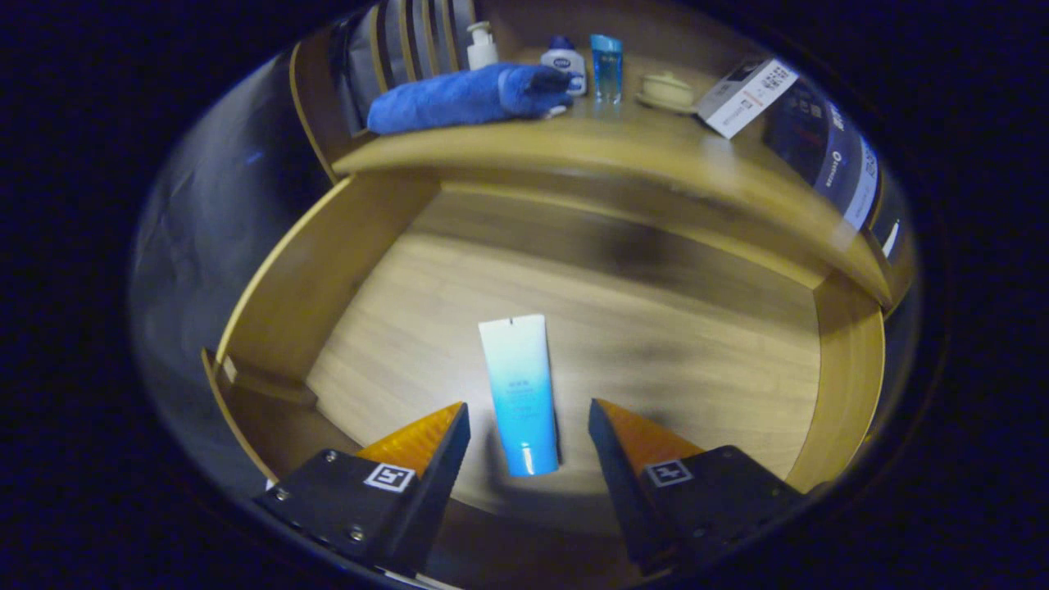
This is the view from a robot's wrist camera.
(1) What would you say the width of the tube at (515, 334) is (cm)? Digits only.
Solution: 3.9
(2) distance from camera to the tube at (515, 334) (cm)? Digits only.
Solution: 19.4
